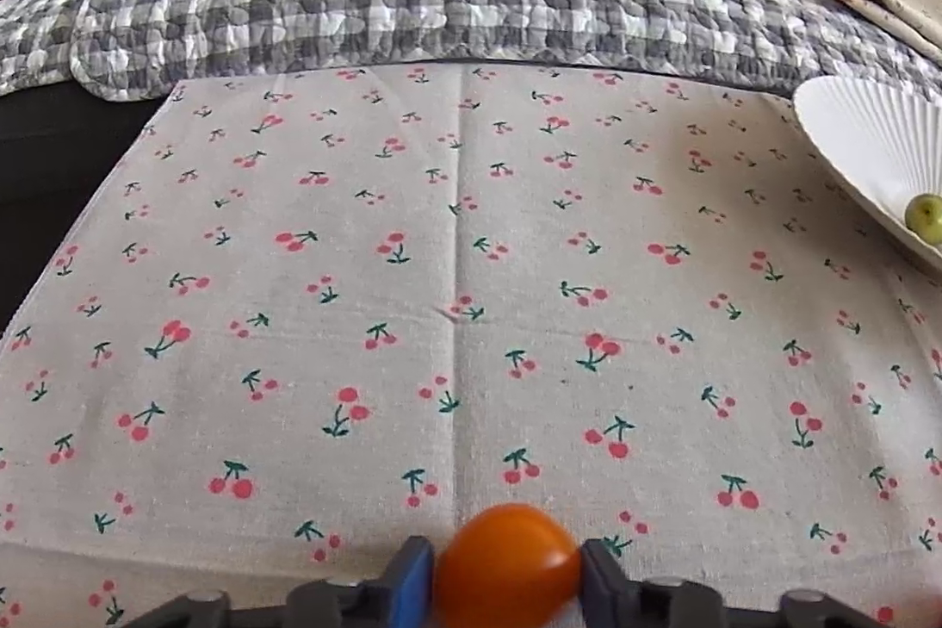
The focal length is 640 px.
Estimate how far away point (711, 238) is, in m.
0.262
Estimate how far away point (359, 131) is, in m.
0.300
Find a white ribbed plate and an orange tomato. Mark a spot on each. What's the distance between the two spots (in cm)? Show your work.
White ribbed plate: at (895, 146), depth ≈ 30.9 cm
Orange tomato: at (507, 570), depth ≈ 13.5 cm
Difference in the image plane ≈ 29.7 cm
Depth difference = 30.9 - 13.5 = 17.4 cm
Straight-line distance = sqrt(difference in the image plane^2 + depth difference^2) = sqrt(29.7^2 + 17.4^2) = 34.4 cm
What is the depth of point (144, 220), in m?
0.250
